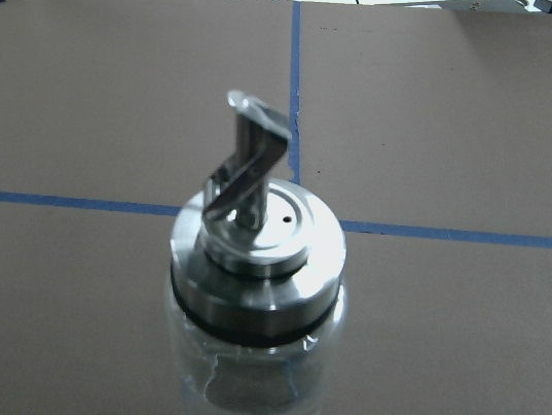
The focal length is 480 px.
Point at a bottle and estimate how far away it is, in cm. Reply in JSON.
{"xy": [256, 302], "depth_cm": 12.3}
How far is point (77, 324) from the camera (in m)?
0.294
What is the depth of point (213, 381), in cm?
14.6
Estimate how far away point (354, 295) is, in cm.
31.4
